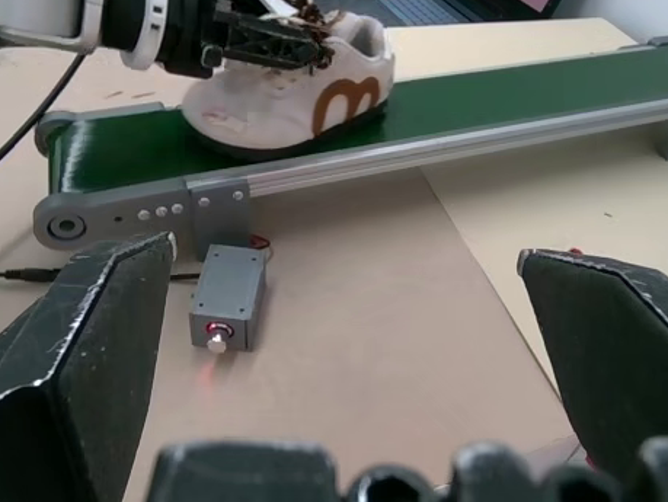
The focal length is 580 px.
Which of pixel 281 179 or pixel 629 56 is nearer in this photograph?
pixel 281 179

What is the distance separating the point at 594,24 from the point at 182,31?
67.4 cm

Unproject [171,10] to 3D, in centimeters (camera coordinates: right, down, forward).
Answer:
(-9.3, -13.8, 32.0)

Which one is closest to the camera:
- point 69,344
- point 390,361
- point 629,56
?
point 69,344

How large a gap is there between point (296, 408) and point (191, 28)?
0.758 feet

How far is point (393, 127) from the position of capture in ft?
1.43

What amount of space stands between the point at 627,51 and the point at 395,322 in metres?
0.40

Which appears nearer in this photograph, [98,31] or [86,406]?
[86,406]

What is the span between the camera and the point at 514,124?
0.46 meters

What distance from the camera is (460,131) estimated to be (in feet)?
1.46

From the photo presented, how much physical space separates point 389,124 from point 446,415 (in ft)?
0.71

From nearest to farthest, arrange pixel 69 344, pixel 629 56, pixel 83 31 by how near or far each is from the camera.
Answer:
pixel 69 344
pixel 83 31
pixel 629 56

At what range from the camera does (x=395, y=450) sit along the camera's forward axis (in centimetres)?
32.7

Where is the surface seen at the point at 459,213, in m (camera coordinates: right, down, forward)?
(0.103, -0.031, 0.478)

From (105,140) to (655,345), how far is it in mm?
382

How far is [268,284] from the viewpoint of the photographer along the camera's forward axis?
1.315 feet

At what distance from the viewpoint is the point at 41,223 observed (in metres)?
0.33

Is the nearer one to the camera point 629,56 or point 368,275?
point 368,275

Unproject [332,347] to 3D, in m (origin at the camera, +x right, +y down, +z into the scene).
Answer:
(-0.001, 0.061, 0.371)

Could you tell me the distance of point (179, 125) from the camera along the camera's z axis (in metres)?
0.41

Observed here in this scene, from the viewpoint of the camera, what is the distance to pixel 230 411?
0.33 meters

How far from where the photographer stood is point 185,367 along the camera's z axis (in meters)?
0.35

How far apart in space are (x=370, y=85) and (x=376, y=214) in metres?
0.11
